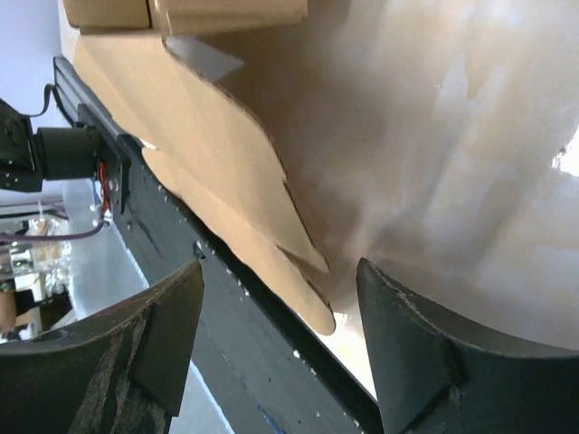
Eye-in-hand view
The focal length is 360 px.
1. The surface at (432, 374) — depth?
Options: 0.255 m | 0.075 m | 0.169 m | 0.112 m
0.075 m
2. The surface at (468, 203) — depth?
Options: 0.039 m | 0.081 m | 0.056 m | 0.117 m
0.117 m
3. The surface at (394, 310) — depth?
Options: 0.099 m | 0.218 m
0.099 m
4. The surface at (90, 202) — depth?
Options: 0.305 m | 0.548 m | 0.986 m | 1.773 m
0.548 m
